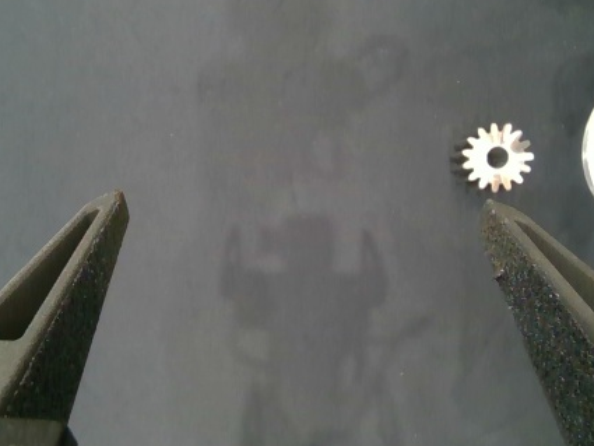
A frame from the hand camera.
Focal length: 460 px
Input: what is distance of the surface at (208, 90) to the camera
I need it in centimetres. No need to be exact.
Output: 37 centimetres
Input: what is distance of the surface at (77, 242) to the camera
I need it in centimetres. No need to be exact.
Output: 10 centimetres
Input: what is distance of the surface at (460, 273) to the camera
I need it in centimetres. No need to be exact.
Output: 38 centimetres
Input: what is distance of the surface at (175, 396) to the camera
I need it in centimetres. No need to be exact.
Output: 39 centimetres
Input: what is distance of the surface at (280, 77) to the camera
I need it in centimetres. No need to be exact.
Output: 37 centimetres
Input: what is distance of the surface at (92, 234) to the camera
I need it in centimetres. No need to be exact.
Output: 10 centimetres
